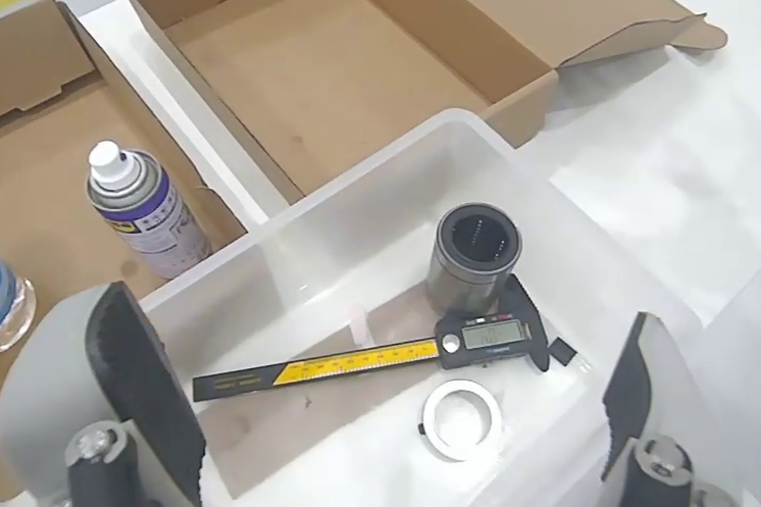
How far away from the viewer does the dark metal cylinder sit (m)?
approximately 0.308 meters
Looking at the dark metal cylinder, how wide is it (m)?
approximately 0.046 meters
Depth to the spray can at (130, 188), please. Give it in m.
approximately 0.267 meters
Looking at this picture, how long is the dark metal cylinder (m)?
approximately 0.071 meters
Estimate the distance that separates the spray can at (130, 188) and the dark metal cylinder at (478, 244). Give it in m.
approximately 0.207 meters
